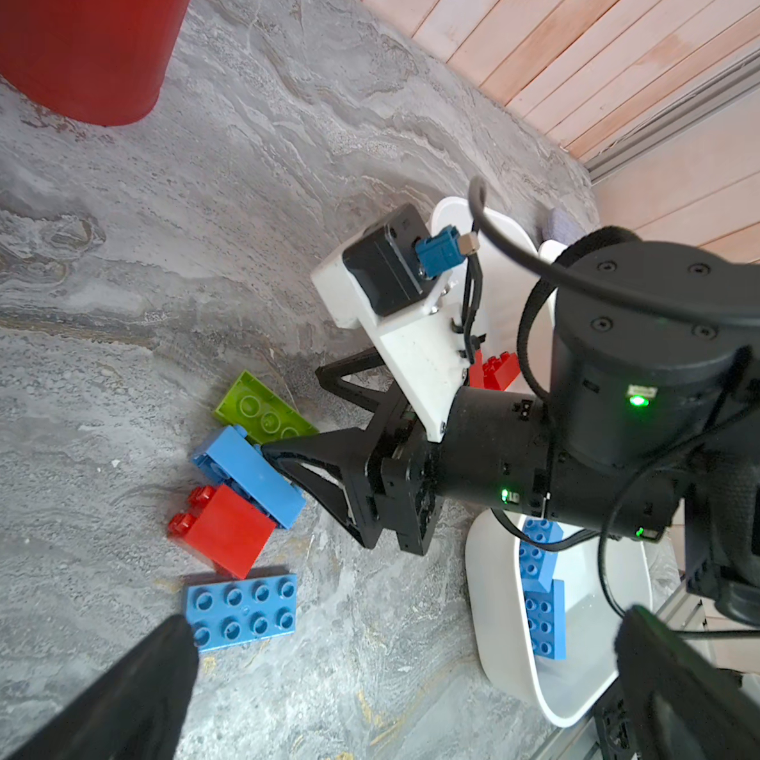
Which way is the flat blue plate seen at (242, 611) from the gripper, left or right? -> Left!
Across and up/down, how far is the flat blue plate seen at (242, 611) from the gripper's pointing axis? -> Go 89mm to the left and 126mm down.
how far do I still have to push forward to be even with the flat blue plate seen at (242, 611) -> Around 105mm to go.
